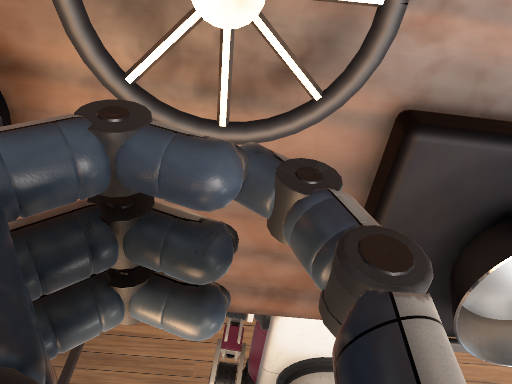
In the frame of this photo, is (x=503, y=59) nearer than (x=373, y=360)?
No

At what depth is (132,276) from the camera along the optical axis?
0.112m

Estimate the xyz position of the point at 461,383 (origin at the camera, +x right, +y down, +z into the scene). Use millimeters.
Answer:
(35, 33, 71)

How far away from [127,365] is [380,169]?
1853 mm

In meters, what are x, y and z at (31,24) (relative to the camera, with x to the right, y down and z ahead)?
(-0.154, -0.115, 0.282)

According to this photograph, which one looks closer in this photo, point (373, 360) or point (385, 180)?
point (373, 360)

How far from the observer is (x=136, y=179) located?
3.33 inches

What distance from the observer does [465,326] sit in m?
0.368

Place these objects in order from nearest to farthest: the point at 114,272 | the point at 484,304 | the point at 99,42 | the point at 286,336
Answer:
the point at 114,272, the point at 99,42, the point at 484,304, the point at 286,336

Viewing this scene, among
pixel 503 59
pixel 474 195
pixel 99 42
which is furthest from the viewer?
pixel 474 195

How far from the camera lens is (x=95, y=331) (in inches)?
4.22

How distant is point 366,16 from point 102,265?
251 millimetres

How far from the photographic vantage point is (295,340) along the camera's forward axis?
2.622ft

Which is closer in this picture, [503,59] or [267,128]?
[267,128]

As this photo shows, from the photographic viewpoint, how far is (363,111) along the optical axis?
1.042 feet

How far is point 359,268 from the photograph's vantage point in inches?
3.46

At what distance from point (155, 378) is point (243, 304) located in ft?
5.595

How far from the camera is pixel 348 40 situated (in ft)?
0.939

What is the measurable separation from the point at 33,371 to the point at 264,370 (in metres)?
0.903

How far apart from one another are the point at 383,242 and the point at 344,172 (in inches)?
10.30

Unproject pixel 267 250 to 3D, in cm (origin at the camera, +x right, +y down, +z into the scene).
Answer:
(1.1, 5.8, 40.6)

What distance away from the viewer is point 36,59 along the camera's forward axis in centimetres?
29.7

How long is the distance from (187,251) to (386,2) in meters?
0.191
